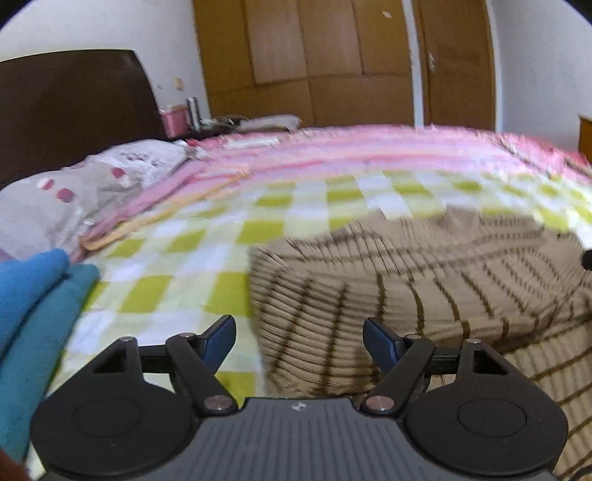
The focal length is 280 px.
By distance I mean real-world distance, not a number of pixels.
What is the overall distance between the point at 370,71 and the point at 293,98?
66.2 cm

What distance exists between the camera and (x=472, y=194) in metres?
0.376

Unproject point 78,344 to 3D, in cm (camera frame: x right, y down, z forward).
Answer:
(-24.1, 9.5, 21.5)

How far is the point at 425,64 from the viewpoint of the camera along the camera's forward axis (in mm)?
2031

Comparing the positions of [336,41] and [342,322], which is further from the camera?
[336,41]

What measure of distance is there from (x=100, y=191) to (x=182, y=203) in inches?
7.42

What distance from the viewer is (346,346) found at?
167 mm

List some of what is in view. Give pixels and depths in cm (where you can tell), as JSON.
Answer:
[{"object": "pink striped blanket", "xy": [333, 148], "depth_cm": 75.6}, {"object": "dark headboard", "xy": [74, 104]}, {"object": "green-and-white checked sheet", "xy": [207, 237], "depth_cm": 35.9}]

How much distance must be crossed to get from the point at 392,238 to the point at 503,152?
706mm

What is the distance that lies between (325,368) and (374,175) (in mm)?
430

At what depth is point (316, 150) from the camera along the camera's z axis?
75.0 cm

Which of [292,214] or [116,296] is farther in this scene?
[292,214]

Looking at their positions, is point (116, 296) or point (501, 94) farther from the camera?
point (501, 94)

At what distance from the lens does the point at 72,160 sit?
2.174 ft

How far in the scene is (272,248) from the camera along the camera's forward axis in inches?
11.08

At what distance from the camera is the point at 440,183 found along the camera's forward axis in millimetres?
431

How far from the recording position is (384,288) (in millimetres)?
196

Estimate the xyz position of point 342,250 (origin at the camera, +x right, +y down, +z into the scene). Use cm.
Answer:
(4.2, -0.6, 27.3)
